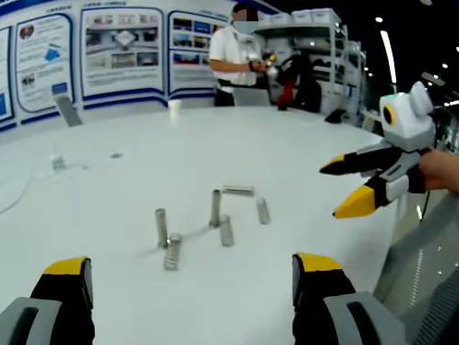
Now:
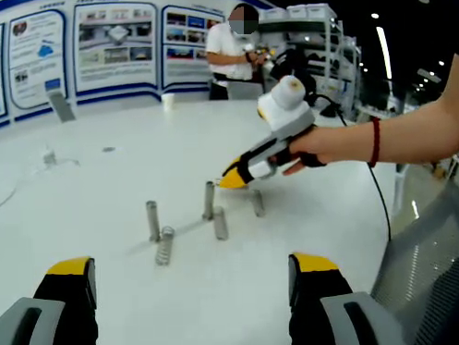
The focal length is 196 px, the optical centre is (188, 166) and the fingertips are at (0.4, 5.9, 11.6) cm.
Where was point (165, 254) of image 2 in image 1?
[172, 259]
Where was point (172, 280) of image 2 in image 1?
[179, 285]
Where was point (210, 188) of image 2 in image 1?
[216, 196]
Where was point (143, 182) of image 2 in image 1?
[151, 189]
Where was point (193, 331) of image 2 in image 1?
[198, 334]
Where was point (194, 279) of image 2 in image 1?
[200, 284]
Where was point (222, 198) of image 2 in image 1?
[228, 206]
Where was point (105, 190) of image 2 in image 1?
[113, 195]
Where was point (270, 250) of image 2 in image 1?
[274, 256]
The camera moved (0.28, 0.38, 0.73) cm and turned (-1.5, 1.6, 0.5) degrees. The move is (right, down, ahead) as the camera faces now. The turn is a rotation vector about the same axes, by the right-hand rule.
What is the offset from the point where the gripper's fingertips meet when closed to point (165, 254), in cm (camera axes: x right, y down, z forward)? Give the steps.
Match in image 1: (172, 259)
Lens distortion: small
With the camera's turn undone = (172, 259) rotated by (1.5, -1.6, -0.5) degrees = (167, 253)
Disparity in x = 167 − 165 = 2 px, too small to triangulate
Depth by eye ≈ 21.3 cm
Right of the camera ≈ -2.7 cm
Down from the camera ≈ 10.3 cm
From the fingertips = (right, down, depth) − fingertips = (-2.7, 10.3, 21.3) − (0.4, 5.9, 11.6) = (-3.1, 4.4, 9.7) cm
Is that point where the fingertips would close? no
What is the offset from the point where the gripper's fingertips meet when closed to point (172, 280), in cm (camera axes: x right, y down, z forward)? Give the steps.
Match in image 1: (179, 285)
Lens distortion: too large to triangulate
Depth by eye ≈ 18.1 cm
Right of the camera ≈ -1.7 cm
Down from the camera ≈ 12.0 cm
From the fingertips = (right, down, depth) − fingertips = (-1.7, 12.0, 18.1) − (0.4, 5.9, 11.6) = (-2.1, 6.1, 6.5) cm
Is that point where the fingertips would close? no
